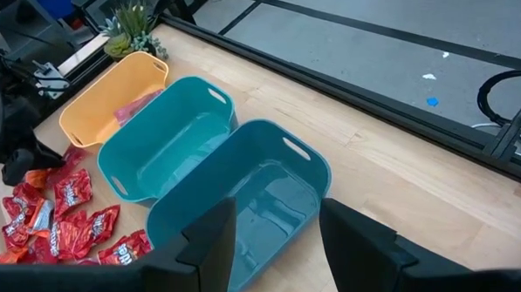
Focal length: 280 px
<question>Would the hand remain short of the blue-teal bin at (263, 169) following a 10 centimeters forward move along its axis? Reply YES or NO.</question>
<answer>YES</answer>
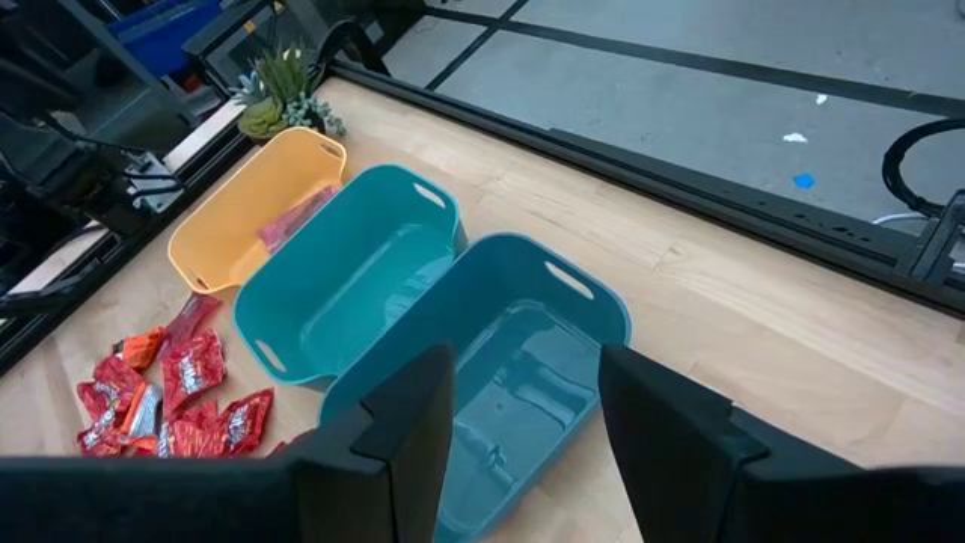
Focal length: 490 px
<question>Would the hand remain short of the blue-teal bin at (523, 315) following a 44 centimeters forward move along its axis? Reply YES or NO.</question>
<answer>NO</answer>
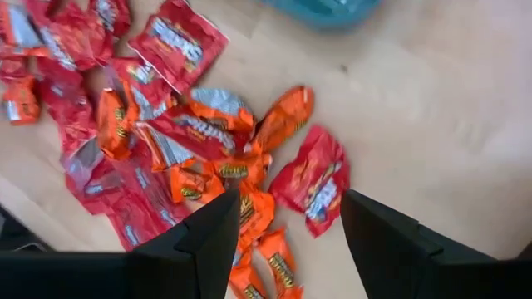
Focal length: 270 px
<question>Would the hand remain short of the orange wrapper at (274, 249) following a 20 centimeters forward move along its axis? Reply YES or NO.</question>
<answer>NO</answer>
